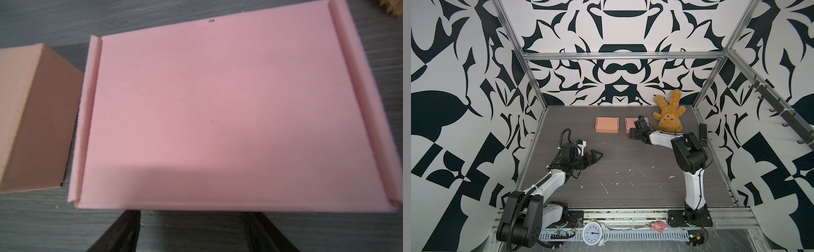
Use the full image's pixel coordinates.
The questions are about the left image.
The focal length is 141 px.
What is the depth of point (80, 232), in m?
0.114
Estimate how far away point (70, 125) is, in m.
0.131
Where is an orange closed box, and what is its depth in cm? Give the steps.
Location: (28, 120)
Edge pixels: (42, 43), (42, 188)
Apparent size = 188 - 43 = 145 px
Physical size ≈ 10.7 cm
Depth = focal length * physical size / apparent size = 141 * 10.7 / 145 = 10.4 cm
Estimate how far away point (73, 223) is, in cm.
11.7
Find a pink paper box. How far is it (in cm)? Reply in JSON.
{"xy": [218, 108], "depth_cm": 8.1}
